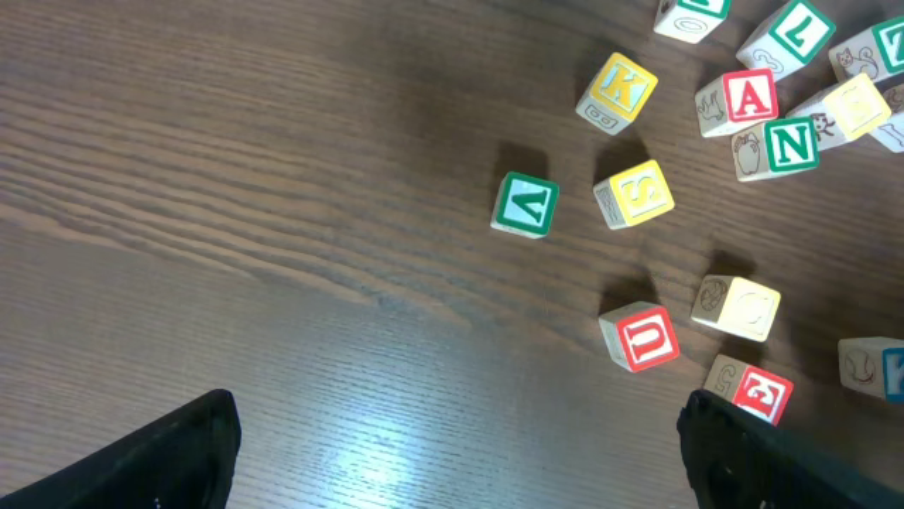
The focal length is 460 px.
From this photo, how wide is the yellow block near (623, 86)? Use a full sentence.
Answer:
The true width of the yellow block near (623, 86) is 3.0 cm.
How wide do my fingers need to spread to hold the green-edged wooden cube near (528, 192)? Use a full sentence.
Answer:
For the green-edged wooden cube near (528, 192), the width is 3.2 cm.
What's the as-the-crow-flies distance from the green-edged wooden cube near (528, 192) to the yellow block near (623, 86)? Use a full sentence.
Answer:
The 3D distance between the green-edged wooden cube near (528, 192) and the yellow block near (623, 86) comes to 8.2 cm.
